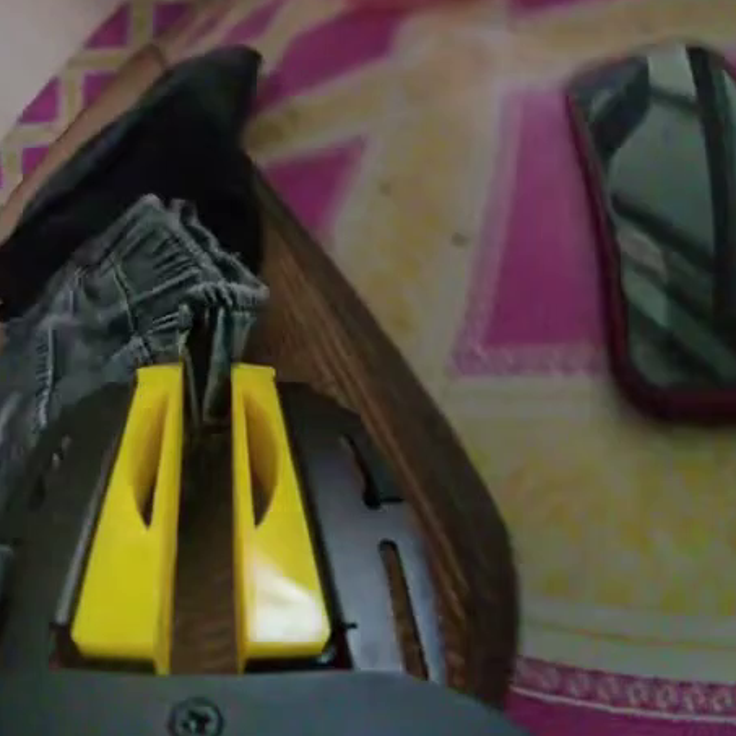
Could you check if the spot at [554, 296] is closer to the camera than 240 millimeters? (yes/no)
Yes
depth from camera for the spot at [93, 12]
Roughly 120.3 centimeters
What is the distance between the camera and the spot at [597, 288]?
Roughly 17.9 centimeters
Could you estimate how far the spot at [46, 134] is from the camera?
Roughly 139.6 centimeters
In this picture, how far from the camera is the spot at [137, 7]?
Roughly 127.3 centimeters
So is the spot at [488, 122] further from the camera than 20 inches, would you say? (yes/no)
No
